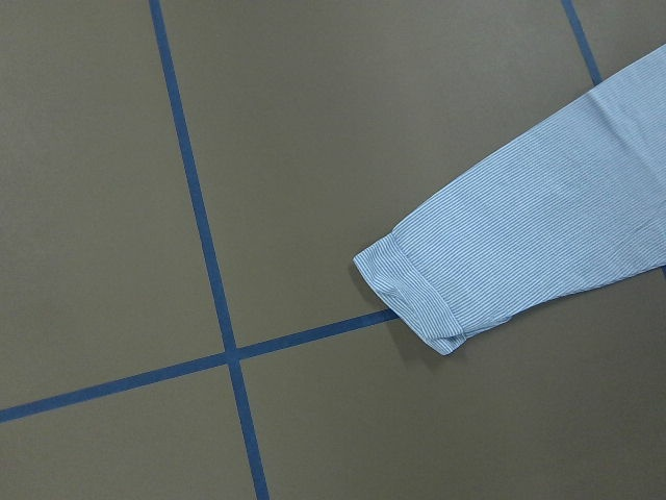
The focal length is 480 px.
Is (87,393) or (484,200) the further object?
(484,200)

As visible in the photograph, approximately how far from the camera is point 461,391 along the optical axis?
414 millimetres

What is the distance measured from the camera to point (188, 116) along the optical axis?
44.4 cm

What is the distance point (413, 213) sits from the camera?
1.431 ft

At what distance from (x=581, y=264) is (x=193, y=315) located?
347 mm

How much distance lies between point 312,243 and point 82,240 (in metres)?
0.199

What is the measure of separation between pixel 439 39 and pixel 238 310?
0.322 metres

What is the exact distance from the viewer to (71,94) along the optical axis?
44.2cm

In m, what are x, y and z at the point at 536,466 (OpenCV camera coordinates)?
(0.171, 0.180, 0.407)

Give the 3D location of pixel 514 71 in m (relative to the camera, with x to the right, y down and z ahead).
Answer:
(0.176, -0.176, 0.469)

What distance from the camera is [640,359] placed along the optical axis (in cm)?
42.7

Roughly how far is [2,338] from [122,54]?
0.272 metres

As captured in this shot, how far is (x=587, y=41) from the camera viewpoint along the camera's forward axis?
480 mm

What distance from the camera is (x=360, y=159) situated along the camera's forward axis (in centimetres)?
44.5

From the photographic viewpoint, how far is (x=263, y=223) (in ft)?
1.412

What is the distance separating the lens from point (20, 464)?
38.6 cm

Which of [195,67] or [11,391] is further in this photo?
[195,67]

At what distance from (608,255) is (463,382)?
178 mm

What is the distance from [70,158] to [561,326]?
18.17 inches

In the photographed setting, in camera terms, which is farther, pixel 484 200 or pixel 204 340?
pixel 484 200

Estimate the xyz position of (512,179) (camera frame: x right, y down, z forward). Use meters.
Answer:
(0.166, -0.068, 0.448)
